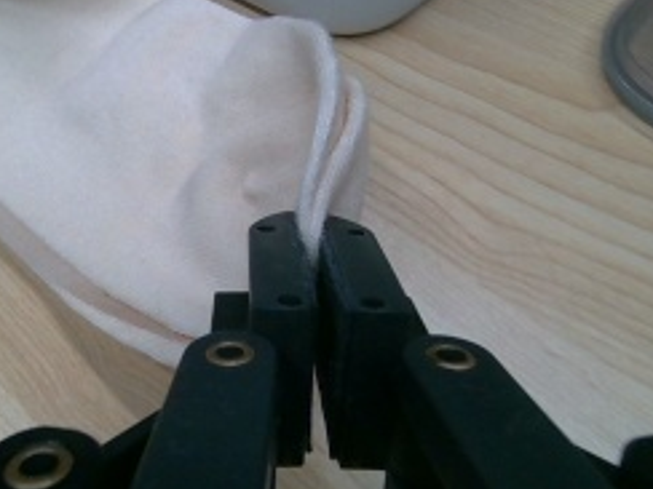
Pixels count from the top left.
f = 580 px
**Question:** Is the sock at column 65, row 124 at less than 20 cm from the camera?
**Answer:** yes

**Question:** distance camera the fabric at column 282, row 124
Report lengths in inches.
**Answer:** 5.0 in

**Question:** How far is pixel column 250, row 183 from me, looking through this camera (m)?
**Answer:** 0.122 m

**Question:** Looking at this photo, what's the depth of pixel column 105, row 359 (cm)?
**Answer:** 12.2 cm

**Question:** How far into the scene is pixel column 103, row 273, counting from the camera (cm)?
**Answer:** 11.4 cm

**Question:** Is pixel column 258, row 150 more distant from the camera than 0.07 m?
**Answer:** yes

